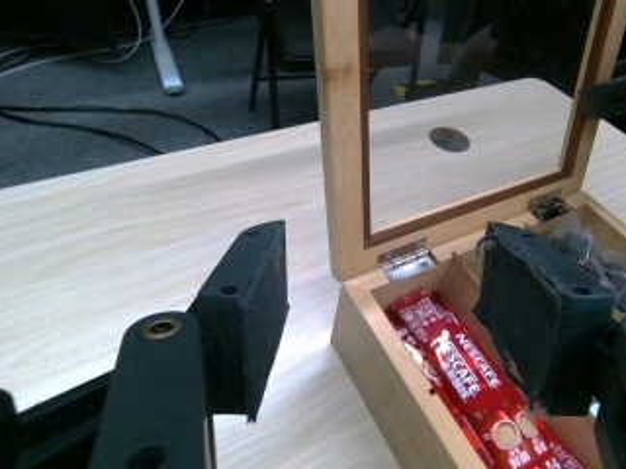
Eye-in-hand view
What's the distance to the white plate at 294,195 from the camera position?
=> The camera can't see the white plate from here.
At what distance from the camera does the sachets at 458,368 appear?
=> About 23.9 centimeters.
